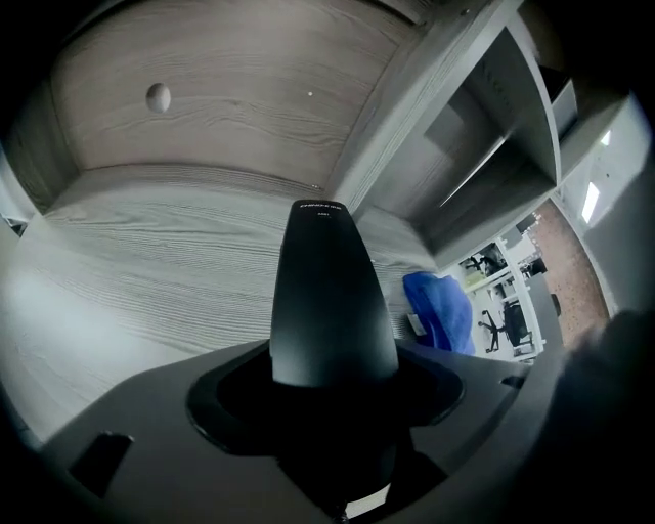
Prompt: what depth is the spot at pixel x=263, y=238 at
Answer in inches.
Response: Approximately 6.4 inches

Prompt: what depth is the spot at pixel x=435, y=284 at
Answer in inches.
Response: Approximately 7.2 inches

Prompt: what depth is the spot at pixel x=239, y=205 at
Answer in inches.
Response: Approximately 6.8 inches

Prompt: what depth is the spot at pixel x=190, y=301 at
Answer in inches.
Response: Approximately 4.1 inches

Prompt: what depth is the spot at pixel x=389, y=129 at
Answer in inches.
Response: Approximately 3.7 inches

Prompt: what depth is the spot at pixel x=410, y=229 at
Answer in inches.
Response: Approximately 12.2 inches

